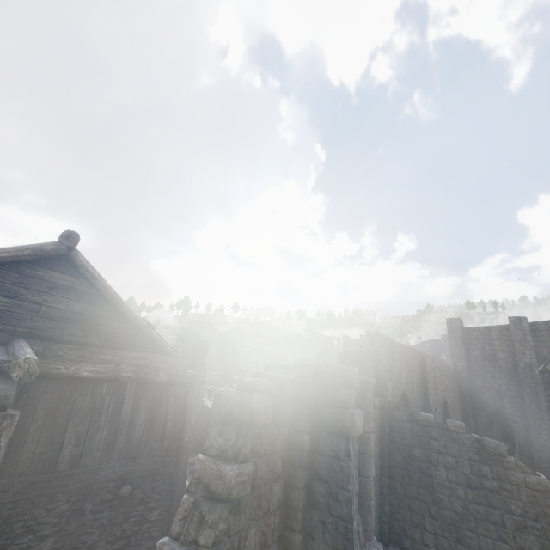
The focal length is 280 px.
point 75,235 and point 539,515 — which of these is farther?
point 539,515

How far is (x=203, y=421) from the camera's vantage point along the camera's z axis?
1952 centimetres

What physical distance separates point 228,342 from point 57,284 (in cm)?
6101

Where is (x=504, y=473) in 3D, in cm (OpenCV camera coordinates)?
(886, 766, 1064)

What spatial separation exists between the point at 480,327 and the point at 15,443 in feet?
108

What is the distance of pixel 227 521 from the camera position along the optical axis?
4.03 m

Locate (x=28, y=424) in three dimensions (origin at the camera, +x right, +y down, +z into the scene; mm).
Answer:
(-5697, 3470, 6363)

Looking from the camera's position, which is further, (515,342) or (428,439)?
(515,342)

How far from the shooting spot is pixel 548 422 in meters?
21.3

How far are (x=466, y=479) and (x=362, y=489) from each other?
18.8 ft

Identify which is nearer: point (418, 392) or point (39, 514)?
point (39, 514)

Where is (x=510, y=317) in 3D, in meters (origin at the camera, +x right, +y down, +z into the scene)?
(21.42, 3.88, 25.06)

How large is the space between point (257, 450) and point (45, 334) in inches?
242

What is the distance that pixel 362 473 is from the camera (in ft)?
29.0

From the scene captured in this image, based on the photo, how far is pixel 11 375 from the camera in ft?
15.6

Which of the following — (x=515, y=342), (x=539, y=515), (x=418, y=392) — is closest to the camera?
(x=539, y=515)

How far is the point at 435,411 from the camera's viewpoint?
18.9 meters

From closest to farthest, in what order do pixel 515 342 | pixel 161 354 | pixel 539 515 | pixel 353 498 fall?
pixel 353 498 < pixel 161 354 < pixel 539 515 < pixel 515 342

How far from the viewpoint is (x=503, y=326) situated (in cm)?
2548

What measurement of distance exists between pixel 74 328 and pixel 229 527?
624cm

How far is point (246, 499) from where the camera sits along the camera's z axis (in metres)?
4.43

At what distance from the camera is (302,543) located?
17.1ft

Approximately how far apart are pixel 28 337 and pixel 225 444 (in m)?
5.83
